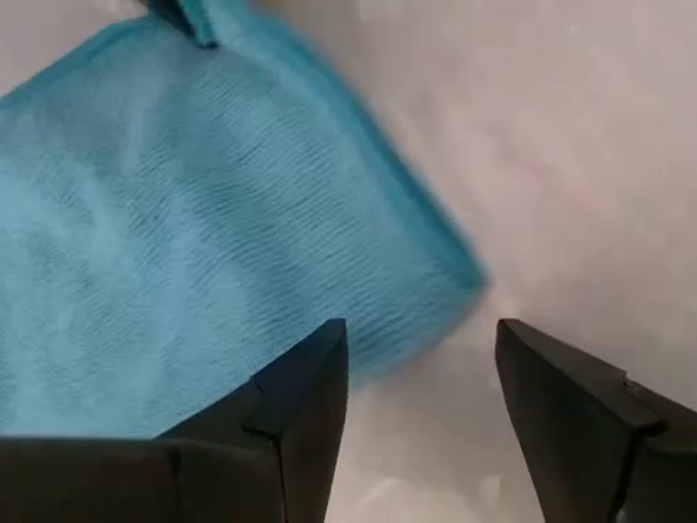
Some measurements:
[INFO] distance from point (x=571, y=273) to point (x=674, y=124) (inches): 1.7
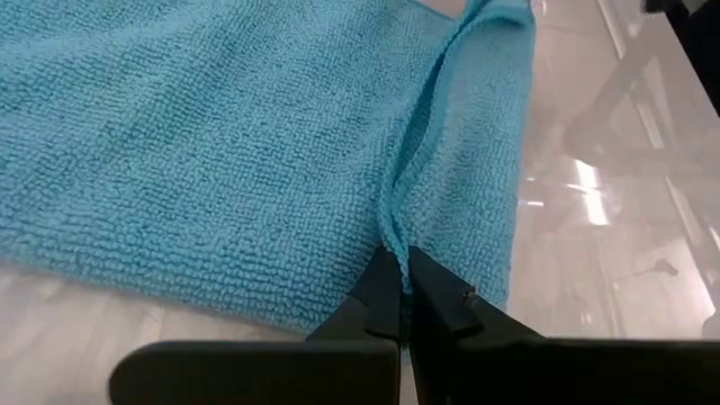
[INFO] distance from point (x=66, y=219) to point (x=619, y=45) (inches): 11.1
